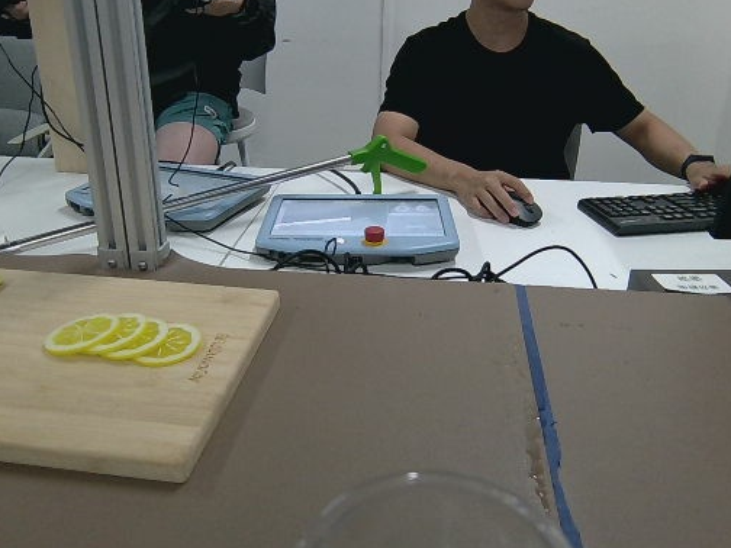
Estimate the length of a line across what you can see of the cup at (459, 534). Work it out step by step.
Real size ≈ 15.1 cm
Opposite edges: (303, 534), (563, 534)
Apparent size = 563 − 303 = 260 px
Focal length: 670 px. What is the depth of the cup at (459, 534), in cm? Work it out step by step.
Depth = focal length × real size ÷ apparent size = 670 × 15.1 ÷ 260 = 38.9 cm
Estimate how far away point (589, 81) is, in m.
1.464
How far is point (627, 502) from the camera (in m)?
0.420
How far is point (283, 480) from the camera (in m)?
0.432
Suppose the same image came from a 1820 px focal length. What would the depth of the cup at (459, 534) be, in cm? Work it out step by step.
Depth = focal length × real size ÷ apparent size = 1820 × 15.1 ÷ 260 = 105.7 cm
